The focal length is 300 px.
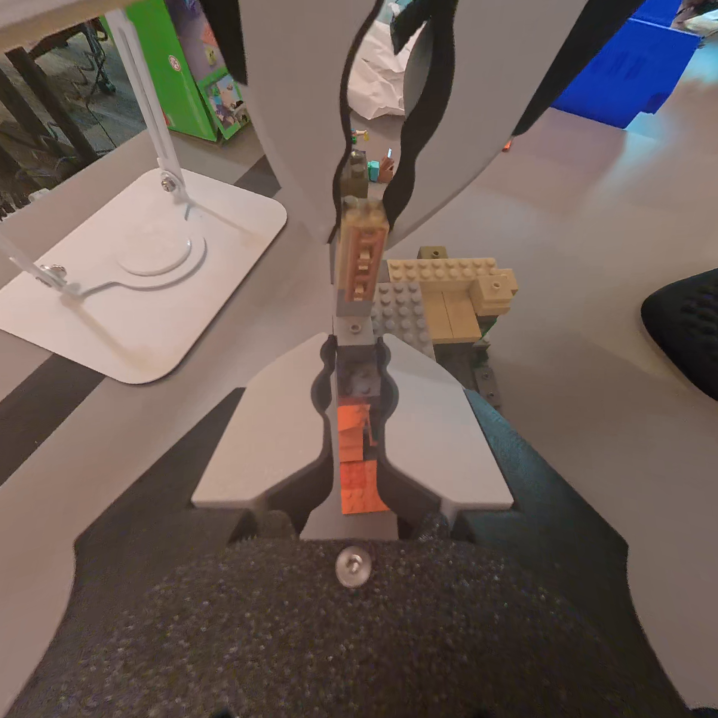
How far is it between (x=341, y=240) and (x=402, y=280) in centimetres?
7.1

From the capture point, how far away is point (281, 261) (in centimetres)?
29.0

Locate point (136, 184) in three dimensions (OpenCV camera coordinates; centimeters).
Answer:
(-23.3, -18.3, 31.6)

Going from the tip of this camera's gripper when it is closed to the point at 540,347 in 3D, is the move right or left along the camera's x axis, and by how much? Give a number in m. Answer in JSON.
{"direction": "right", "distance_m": 0.163}

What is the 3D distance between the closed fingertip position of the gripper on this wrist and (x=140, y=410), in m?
0.181

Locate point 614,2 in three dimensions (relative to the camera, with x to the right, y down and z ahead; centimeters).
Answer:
(5.1, -7.0, 6.0)

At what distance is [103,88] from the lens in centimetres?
157.3

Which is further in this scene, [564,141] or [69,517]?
[564,141]

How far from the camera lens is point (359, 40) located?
63mm

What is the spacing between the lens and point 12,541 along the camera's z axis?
0.180m

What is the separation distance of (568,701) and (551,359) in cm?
27.0

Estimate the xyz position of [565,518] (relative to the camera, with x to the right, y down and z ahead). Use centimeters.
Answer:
(4.1, 3.2, 6.1)

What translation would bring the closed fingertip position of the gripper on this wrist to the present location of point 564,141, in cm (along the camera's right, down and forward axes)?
(28.8, -29.4, 27.6)

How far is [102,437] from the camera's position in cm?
20.9

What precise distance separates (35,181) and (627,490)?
2.001 meters

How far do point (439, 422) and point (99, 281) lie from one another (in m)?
0.309

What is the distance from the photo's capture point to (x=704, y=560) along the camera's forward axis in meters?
0.203

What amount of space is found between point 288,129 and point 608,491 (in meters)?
0.288

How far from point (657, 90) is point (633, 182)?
0.450 feet

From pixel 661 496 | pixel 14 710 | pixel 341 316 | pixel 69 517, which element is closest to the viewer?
pixel 14 710

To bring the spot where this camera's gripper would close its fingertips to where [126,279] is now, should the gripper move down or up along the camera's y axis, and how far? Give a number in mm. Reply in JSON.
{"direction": "up", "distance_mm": 59}

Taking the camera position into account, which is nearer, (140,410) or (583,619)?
(583,619)

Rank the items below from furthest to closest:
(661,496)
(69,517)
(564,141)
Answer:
1. (564,141)
2. (661,496)
3. (69,517)

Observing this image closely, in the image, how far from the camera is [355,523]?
19.8 centimetres

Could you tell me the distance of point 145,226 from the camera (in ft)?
0.922

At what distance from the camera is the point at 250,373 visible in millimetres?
238
